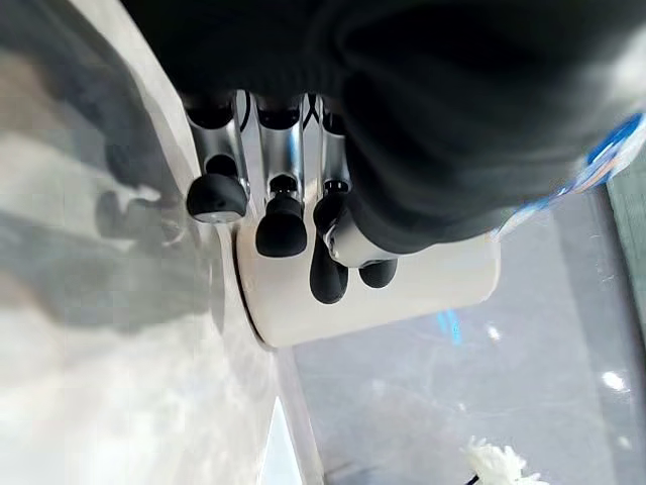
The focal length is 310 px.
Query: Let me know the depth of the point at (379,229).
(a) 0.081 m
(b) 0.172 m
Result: a
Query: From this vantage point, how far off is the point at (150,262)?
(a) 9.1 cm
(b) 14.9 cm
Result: a
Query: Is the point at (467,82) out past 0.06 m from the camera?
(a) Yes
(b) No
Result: b
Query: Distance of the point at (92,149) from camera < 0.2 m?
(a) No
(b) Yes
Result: b
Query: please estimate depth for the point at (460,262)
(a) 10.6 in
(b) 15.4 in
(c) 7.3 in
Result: c
